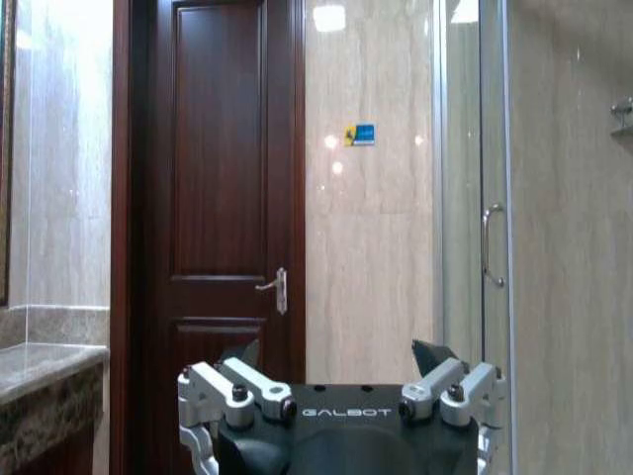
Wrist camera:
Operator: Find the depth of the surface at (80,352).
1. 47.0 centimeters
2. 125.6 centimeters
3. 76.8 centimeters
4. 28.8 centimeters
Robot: 2.
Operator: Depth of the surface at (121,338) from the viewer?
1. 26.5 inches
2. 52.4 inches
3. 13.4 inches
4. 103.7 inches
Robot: 2.
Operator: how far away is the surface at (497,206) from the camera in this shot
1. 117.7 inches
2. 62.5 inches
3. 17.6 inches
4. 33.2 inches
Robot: 4.
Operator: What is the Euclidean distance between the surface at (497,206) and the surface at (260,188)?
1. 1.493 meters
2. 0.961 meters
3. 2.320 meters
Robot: 2.
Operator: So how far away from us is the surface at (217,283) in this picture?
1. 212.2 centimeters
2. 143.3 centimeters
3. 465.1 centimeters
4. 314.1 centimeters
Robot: 2.
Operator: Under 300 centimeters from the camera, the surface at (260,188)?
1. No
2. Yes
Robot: 2.
